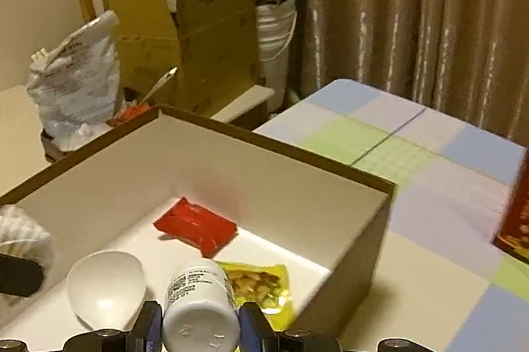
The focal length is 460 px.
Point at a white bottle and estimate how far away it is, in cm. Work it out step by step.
Position in the image: (200, 322)
Edge pixels: (163, 312), (237, 312)
Span in the image = 237 − 163 = 74 px
Actual span ≈ 1.9 cm
Depth = focal length × actual span / span in the image = 460 × 1.9 / 74 = 11.8 cm
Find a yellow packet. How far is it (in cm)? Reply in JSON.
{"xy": [264, 287], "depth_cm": 39.6}
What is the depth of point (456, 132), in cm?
57.5
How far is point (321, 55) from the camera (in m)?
1.67
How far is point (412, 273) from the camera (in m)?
0.40
